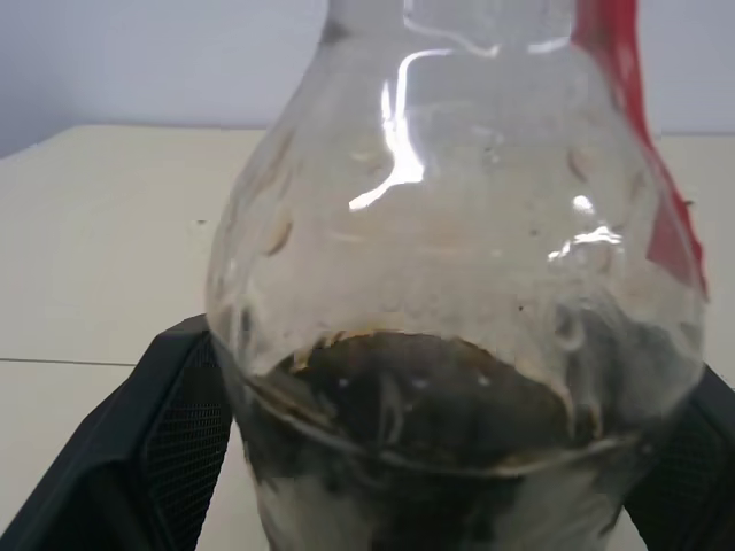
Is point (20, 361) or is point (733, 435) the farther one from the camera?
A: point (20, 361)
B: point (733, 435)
A

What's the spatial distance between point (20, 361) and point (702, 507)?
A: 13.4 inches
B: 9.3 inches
B

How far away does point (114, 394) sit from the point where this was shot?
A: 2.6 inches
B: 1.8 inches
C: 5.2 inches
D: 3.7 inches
A

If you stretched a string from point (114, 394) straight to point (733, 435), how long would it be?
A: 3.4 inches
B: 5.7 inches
A

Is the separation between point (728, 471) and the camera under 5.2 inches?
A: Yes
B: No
A

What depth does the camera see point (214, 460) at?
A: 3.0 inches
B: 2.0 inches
A

